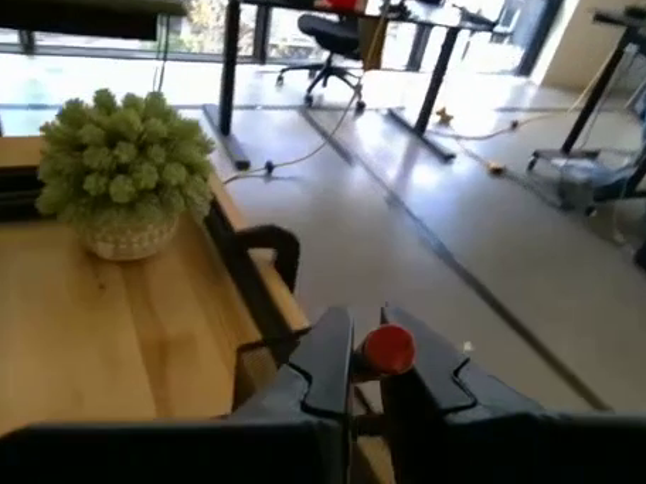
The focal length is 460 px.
- more distant: the spot at pixel (316,33) or the spot at pixel (598,244): The spot at pixel (316,33)
- distance camera to the spot at pixel (309,156): 2.6 m
- depth at the spot at pixel (410,239): 2.1 m
- estimated 3D distance, the spot at pixel (410,239) to the spot at pixel (309,156): 0.8 m
